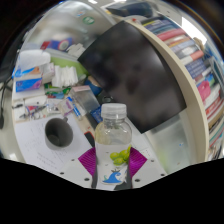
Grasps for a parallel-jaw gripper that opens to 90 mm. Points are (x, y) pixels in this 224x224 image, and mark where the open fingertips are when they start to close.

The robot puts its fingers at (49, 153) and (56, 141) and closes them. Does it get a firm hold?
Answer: Yes

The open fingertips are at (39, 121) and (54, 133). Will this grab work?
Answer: Yes

